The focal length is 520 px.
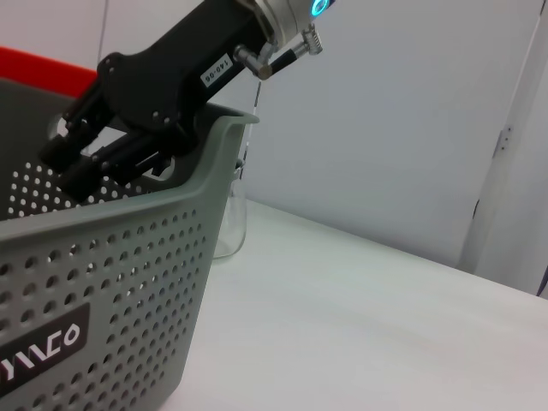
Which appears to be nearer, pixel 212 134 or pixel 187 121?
pixel 212 134

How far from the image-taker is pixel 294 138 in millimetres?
860

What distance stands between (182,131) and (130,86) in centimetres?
4.0

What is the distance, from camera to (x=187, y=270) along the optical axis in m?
0.292

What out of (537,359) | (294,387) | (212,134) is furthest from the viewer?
(537,359)

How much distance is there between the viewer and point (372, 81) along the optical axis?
0.806 m

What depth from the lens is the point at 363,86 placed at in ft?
2.662

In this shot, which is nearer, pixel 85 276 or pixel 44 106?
pixel 85 276

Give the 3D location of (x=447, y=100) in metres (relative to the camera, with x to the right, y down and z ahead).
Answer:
(0.265, -0.160, 0.778)

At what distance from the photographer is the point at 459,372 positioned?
0.462m

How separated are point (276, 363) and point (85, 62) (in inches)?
13.60

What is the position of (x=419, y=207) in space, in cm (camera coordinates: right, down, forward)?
(23.6, -0.2, 81.5)

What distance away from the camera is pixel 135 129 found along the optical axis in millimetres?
318

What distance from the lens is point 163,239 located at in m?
0.254

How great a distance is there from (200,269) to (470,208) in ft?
1.952

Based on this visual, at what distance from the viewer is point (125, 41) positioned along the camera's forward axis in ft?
1.877

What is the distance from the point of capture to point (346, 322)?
50.8cm

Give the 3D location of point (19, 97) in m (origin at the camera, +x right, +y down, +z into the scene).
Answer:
(-0.191, -0.085, 0.403)

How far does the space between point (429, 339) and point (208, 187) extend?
0.335 m

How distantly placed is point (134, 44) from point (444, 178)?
0.487 m

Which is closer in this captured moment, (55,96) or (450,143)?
(55,96)

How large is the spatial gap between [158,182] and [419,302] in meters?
0.367

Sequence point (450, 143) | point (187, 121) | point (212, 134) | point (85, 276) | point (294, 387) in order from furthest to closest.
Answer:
point (450, 143)
point (294, 387)
point (187, 121)
point (212, 134)
point (85, 276)
